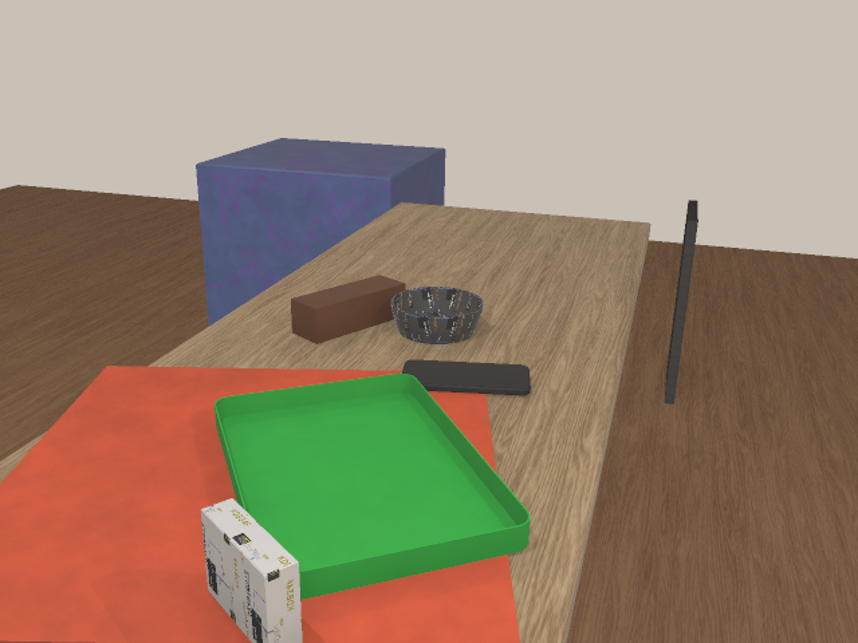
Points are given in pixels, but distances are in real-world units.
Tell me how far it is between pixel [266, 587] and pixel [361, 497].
206mm.
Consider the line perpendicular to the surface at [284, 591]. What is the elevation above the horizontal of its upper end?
0 deg.
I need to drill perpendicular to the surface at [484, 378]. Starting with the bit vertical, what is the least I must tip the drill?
0 deg.
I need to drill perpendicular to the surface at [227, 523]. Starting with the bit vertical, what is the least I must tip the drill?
1 deg.
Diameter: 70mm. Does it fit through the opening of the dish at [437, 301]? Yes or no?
Yes.
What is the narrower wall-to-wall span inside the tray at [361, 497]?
208mm.
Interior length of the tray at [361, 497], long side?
297mm.
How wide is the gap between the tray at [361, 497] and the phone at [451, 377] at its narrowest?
7mm.
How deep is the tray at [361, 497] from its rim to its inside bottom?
22mm.
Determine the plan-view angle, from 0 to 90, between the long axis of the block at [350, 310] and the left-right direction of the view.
45 deg.
